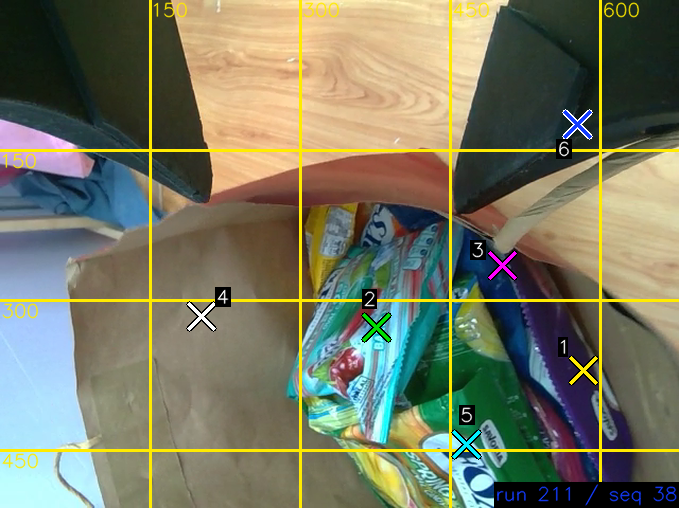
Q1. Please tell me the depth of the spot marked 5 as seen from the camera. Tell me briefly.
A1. Depth: 7.8 inches.

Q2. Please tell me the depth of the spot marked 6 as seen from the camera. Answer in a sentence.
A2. The spot marked 6 sits about 3.0 inches away.

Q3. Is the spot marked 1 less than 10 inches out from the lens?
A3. Yes

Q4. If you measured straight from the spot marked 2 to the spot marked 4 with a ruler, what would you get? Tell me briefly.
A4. About 5.5 inches apart.

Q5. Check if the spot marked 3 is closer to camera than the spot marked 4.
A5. Yes

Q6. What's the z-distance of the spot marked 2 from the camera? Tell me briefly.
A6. Approximately 8.9 inches.

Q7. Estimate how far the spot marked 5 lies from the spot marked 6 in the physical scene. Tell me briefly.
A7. Close to 6.7 inches.

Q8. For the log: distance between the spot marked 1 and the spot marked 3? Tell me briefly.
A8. Around 3.0 inches, point to point.

